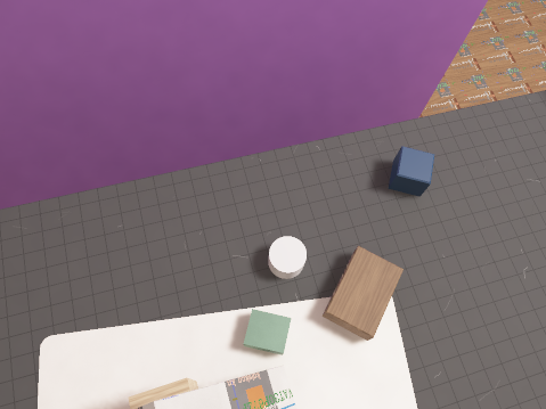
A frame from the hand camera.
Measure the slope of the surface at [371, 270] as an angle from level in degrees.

0

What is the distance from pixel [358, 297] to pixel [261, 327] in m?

0.099

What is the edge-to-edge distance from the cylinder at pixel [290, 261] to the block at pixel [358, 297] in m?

0.040

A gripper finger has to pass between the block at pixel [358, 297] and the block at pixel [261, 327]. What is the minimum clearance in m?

0.033

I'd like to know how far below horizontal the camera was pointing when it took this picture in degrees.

68

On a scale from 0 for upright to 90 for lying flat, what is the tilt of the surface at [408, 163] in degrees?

90

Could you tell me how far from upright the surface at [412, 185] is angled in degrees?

1

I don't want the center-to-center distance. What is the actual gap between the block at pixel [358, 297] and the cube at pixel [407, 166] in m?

0.089

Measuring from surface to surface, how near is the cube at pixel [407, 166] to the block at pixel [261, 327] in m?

0.188

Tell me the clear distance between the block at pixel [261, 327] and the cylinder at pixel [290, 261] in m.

0.041

